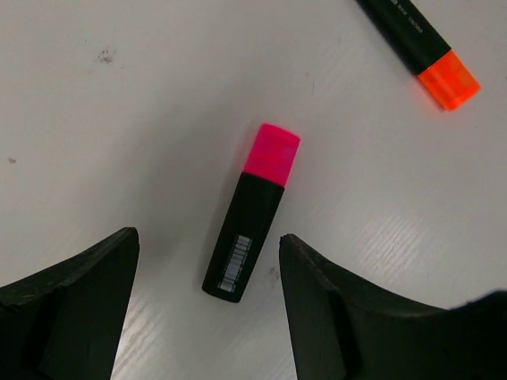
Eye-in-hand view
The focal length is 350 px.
Does the marker @ (263, 178) measure wider than 1 cm across? Return a boolean.
Answer:
true
Tell me the actual length of the marker @ (263, 178).
Answer:
Estimated 10.3 cm.
